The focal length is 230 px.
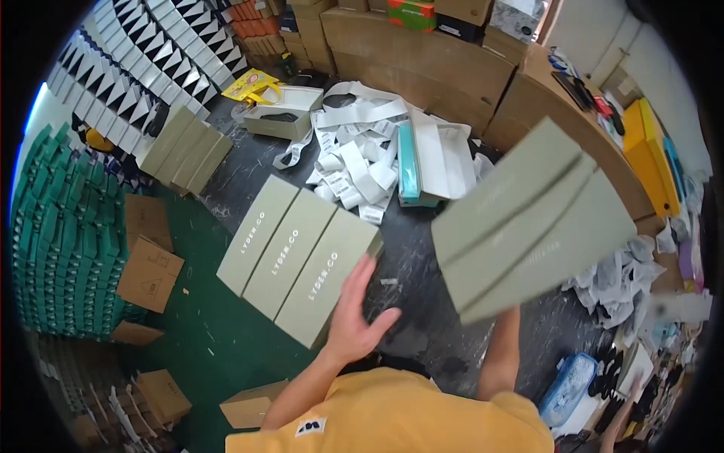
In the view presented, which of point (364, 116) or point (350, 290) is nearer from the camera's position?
point (350, 290)

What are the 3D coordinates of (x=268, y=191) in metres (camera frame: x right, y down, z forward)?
(-0.247, -0.115, 0.545)

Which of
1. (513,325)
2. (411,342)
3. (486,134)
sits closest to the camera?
(513,325)

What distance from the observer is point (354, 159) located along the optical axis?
0.785 meters

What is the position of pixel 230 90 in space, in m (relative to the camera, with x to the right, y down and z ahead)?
(-0.762, -0.818, 0.942)

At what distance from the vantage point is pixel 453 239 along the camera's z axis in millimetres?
371

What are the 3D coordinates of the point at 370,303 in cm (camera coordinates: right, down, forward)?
(1.5, 22.4, 75.8)

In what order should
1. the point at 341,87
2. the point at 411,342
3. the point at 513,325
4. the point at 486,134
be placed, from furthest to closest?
the point at 341,87, the point at 486,134, the point at 411,342, the point at 513,325

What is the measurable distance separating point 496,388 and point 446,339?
350mm

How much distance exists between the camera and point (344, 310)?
0.342 m

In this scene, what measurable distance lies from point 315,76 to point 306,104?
309 millimetres

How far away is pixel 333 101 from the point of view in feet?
3.198

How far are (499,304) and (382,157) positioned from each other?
671mm

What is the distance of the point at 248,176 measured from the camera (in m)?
0.912

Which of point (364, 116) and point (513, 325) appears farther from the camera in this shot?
point (364, 116)

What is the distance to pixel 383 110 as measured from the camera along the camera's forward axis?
2.652ft

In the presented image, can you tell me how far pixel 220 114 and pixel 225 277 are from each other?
1.228 m

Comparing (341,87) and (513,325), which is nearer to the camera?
(513,325)

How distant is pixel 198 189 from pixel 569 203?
134.6cm

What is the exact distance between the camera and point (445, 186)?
27.27 inches

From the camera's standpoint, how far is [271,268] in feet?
1.639

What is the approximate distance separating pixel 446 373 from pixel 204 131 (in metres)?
1.377

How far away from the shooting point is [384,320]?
31.6 cm
